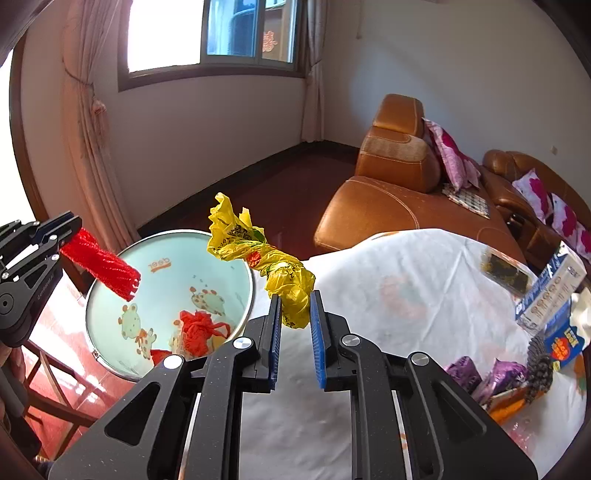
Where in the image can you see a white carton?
(554, 284)

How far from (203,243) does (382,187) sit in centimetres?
86.5

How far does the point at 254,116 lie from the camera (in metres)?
1.57

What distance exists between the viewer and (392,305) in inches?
8.39

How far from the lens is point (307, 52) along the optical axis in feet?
5.59

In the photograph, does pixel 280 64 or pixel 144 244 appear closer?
pixel 144 244

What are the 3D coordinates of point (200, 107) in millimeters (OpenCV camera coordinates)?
(-552, -815, 1120)

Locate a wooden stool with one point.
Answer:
(44, 372)

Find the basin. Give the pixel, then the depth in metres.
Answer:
[221,273], 0.324 metres

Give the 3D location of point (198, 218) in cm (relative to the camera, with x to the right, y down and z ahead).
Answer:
(-60.2, -15.7, 137.6)

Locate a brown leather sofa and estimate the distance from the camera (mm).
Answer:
[388, 199], 865 mm

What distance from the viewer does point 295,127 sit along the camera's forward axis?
2.15 meters

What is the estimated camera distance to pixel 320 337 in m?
0.08

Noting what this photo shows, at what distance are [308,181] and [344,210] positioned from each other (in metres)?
1.15

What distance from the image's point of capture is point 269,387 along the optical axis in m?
0.06

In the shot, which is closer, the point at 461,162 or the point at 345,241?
the point at 345,241

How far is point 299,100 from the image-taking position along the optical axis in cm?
199.9

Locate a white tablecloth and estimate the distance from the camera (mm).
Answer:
(406,288), 231 mm

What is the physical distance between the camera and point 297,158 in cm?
232.3

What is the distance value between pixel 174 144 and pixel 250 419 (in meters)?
1.34

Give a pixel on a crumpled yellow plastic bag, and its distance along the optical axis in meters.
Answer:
(259,255), 0.147 meters

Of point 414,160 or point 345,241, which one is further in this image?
point 414,160

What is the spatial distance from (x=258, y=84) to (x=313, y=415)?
1892 mm
